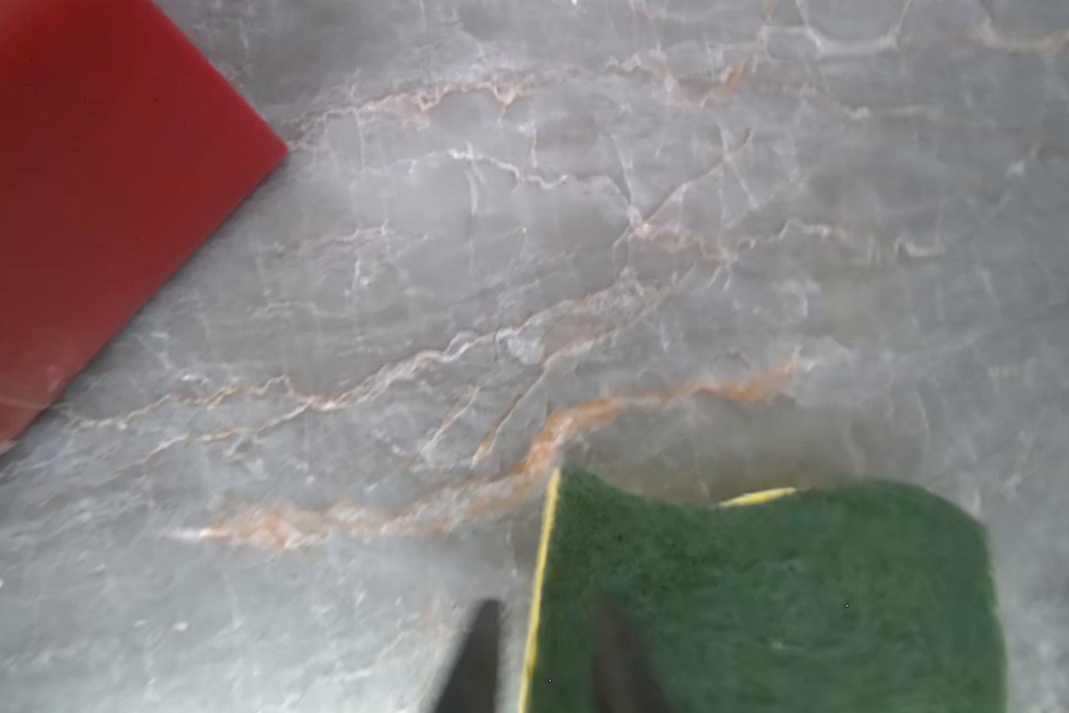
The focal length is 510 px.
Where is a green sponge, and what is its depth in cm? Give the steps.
Pixel: (811, 605)
Opposite edges: (530, 627), (999, 627)
Span in the image = 999 - 530 = 469 px
True span ~ 13.6 cm
Depth = focal length * true span / span in the image = 510 * 13.6 / 469 = 14.8 cm
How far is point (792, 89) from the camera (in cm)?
15.8
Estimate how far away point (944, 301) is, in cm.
15.4
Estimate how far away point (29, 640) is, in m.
0.13
